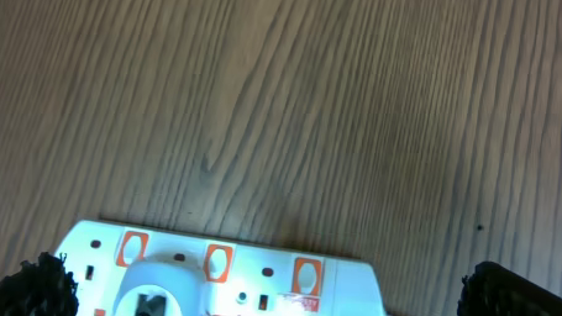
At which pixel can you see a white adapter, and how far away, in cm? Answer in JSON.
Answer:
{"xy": [168, 278], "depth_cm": 21.3}

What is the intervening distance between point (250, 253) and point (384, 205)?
0.306 feet

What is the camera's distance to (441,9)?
28.2 cm

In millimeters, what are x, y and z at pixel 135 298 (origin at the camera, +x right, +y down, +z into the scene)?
(-75, 72, 210)

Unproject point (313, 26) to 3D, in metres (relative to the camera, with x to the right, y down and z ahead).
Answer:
(0.023, -0.096, 0.286)

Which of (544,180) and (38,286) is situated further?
(544,180)

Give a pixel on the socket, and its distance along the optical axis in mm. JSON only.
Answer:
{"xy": [319, 299], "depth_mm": 236}

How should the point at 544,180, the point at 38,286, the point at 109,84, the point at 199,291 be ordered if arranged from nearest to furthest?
the point at 38,286, the point at 199,291, the point at 544,180, the point at 109,84

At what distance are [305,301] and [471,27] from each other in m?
0.217

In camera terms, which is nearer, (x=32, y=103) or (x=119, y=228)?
(x=119, y=228)

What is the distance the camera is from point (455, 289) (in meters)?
0.257

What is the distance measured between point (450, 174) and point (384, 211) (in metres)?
0.050

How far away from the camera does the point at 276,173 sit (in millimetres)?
274

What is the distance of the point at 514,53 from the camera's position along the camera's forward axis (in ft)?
0.900

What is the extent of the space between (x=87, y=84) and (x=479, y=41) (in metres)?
0.284

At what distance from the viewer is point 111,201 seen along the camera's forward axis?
0.912 feet

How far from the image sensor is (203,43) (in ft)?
0.950

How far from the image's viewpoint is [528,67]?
27.3 cm

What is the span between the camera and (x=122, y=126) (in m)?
0.285
